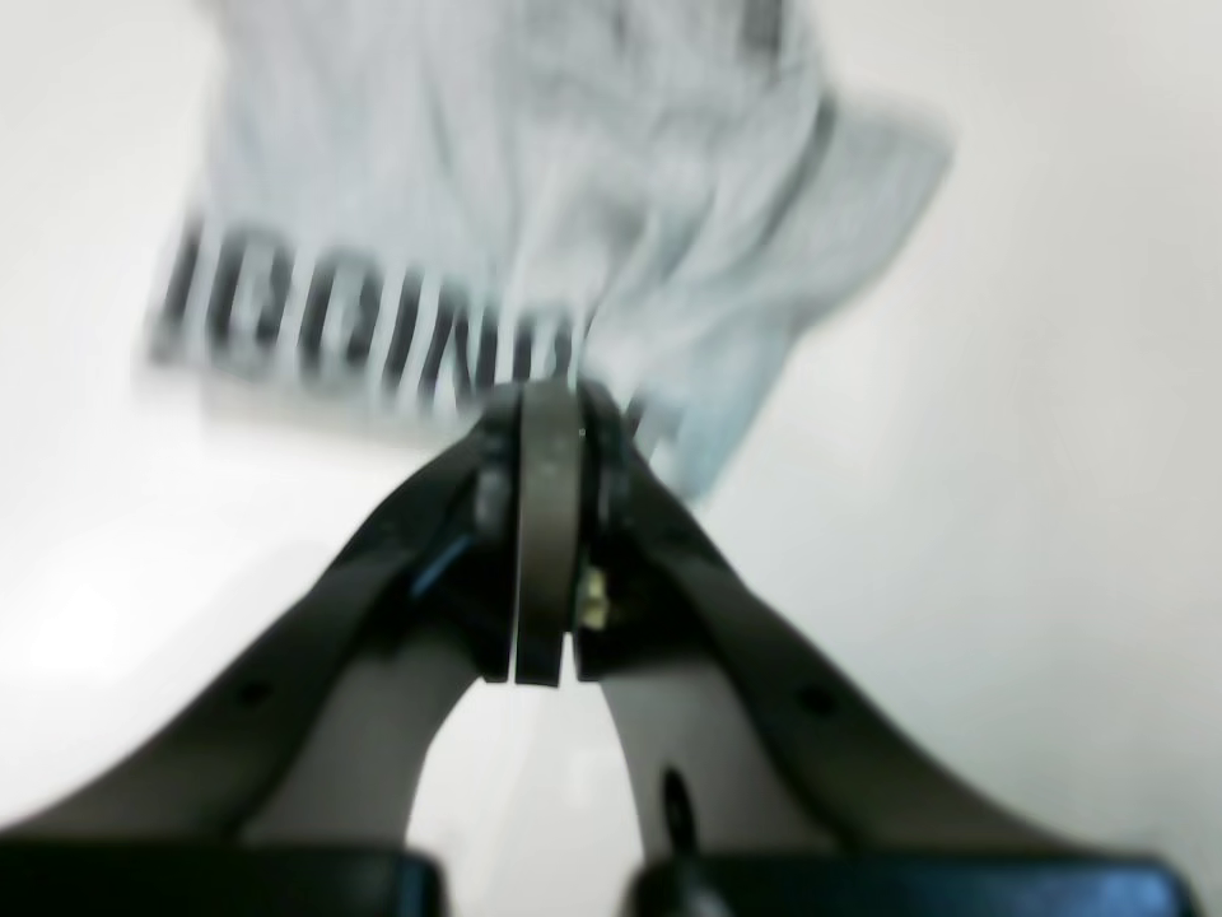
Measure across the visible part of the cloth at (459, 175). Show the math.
Physical span: about 24.4 cm
Endpoints: (217, 113), (864, 281)
Span in the image = sqrt((864 - 217)^2 + (281 - 113)^2) = 668 px
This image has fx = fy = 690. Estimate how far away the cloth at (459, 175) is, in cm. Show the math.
Distance from the camera = focal length * physical span / span in the image = 690 * 24.4 / 668 = 25.2 cm
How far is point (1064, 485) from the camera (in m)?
0.270
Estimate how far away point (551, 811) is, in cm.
22.0
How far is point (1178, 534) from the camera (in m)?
0.273
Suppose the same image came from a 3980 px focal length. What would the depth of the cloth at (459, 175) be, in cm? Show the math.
Distance from the camera = focal length * physical span / span in the image = 3980 * 24.4 / 668 = 145.4 cm
